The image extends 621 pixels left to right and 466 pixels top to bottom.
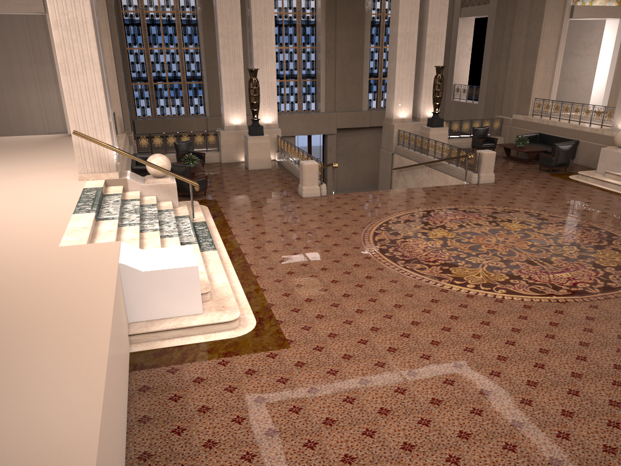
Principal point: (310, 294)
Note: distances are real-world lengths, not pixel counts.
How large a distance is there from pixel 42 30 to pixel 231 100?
9820 millimetres

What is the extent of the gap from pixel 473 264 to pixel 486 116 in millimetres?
14755

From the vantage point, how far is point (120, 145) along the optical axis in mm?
13562

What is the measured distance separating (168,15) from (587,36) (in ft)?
58.1

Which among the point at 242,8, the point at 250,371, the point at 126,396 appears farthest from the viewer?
the point at 242,8

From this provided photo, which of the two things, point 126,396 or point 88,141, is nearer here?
point 126,396

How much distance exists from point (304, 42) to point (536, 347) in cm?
2095

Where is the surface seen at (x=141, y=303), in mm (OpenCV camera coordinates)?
(-2105, 116, 6658)

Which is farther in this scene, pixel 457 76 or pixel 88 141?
pixel 457 76

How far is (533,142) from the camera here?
17.7 meters

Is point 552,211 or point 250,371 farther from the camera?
point 552,211

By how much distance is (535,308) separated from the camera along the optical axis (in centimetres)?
735

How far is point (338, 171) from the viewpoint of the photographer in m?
25.9

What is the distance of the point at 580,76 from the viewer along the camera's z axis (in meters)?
23.6

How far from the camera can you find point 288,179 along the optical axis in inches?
585

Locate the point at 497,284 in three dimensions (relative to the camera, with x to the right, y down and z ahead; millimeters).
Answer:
(2842, -144, 8118)

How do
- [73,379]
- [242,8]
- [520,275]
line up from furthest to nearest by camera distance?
[242,8], [520,275], [73,379]

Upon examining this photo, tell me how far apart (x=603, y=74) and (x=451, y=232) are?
14.7m

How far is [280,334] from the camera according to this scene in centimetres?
673

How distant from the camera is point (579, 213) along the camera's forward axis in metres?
11.6

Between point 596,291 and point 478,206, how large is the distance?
187 inches

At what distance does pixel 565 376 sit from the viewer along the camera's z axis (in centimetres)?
582

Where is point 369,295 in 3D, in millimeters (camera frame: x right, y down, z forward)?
(853, 12, 7785)
